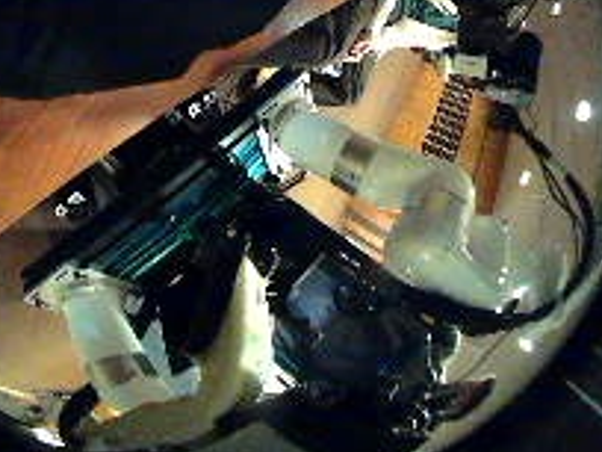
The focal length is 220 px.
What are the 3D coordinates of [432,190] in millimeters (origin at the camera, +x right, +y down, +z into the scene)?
(164, -27, 276)

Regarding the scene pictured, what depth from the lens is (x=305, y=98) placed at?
0.356 m

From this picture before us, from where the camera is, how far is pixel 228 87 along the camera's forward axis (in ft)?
3.144

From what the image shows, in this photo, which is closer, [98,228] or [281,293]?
[98,228]

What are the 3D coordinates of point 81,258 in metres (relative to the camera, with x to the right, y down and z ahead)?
(-0.272, 0.085, 0.231)

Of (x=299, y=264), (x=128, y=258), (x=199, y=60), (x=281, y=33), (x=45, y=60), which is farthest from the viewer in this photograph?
(x=299, y=264)

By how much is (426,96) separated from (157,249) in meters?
6.100

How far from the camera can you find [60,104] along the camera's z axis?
0.076 meters

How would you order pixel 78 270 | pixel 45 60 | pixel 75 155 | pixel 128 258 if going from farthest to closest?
pixel 128 258, pixel 78 270, pixel 75 155, pixel 45 60

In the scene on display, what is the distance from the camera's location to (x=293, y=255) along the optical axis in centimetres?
41.7

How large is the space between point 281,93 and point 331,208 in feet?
13.047

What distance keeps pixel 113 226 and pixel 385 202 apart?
359 millimetres

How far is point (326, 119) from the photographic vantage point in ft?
1.096

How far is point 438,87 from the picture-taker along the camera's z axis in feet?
14.795

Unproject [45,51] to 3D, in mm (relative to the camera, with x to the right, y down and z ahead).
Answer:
(-143, -74, 44)

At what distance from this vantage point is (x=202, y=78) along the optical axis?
0.470 feet

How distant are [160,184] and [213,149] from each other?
0.088 m

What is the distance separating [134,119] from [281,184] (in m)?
0.371

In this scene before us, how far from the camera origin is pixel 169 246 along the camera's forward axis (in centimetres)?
35.4

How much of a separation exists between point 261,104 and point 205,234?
0.256 meters

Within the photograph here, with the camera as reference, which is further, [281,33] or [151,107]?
[281,33]

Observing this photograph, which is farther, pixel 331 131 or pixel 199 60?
pixel 331 131

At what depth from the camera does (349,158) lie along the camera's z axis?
31.1 centimetres
